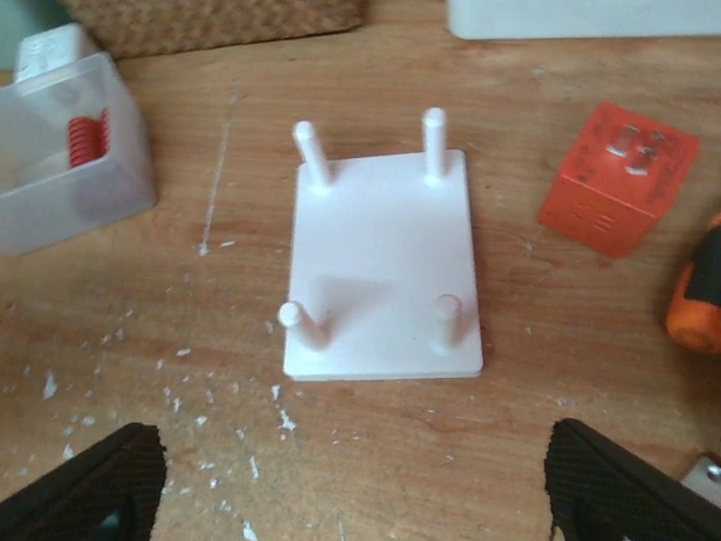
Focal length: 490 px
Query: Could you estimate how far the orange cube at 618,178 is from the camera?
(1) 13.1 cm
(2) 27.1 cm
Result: (2)
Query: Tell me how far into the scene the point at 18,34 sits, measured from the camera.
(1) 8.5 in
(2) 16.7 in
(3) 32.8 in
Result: (2)
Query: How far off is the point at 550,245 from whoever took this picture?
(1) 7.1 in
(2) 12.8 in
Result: (2)
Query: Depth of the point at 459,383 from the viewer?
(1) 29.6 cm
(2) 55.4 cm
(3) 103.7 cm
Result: (1)
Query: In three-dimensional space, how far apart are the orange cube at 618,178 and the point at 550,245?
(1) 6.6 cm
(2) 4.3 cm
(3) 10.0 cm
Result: (1)
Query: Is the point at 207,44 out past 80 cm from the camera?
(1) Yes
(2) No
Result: (2)
